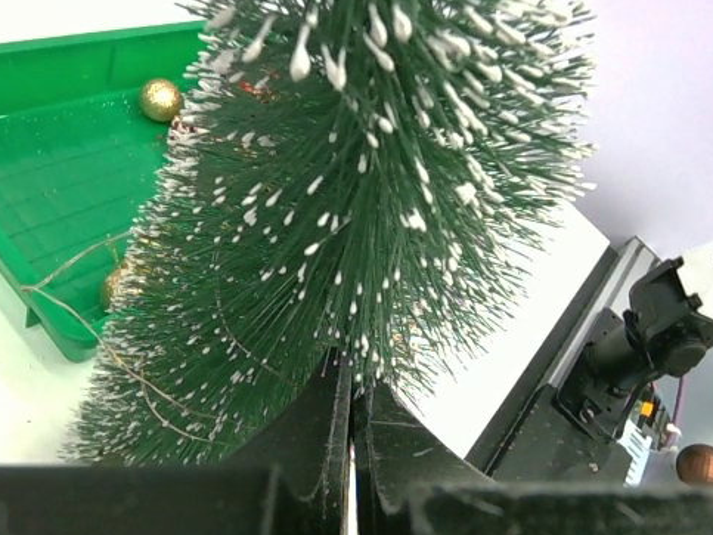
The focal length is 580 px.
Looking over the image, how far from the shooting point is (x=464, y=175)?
0.12 m

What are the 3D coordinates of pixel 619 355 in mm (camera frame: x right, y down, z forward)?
(271, 91, 593)

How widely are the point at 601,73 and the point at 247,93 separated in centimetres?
79.0

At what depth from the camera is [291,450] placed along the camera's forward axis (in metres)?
0.08

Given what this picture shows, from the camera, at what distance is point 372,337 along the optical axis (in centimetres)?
13.7

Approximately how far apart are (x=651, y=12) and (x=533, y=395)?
19.98 inches

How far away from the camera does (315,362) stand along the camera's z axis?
14.6cm

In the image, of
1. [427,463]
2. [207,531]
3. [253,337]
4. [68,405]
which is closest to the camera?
[207,531]

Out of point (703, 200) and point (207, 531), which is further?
point (703, 200)

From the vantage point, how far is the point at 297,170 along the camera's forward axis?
4.90 inches

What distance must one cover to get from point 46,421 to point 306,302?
0.964 ft

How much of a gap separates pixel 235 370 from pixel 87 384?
0.27 metres

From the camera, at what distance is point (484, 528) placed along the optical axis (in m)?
0.03

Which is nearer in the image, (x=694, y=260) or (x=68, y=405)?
(x=68, y=405)

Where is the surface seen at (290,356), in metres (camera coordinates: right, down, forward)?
(-0.017, 0.023, 0.148)

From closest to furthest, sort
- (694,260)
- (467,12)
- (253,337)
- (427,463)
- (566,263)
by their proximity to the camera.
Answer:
1. (427,463)
2. (467,12)
3. (253,337)
4. (694,260)
5. (566,263)

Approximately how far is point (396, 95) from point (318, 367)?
0.06 m

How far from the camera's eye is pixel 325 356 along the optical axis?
0.447 ft

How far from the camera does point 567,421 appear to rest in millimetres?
568

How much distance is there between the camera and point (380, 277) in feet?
0.43

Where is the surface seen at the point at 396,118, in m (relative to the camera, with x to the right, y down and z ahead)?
(0.007, -0.027, 0.108)

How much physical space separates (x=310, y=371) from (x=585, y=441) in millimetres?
497
